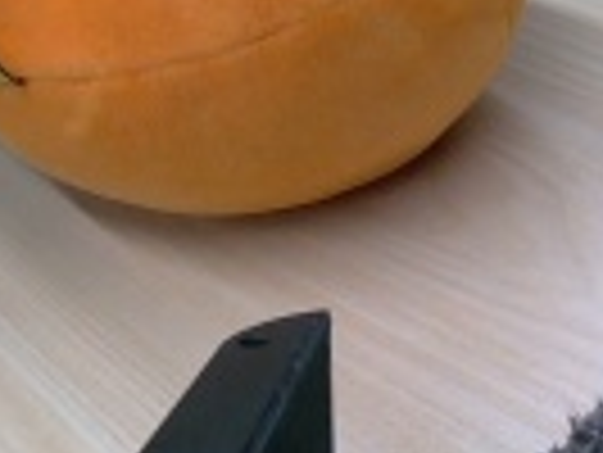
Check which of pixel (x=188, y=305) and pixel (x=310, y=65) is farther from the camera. Pixel (x=188, y=305).
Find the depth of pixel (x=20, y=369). 239 mm.
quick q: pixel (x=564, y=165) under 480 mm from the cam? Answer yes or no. Yes.
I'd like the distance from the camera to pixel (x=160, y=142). 213 mm.
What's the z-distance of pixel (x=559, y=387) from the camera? 192 mm.
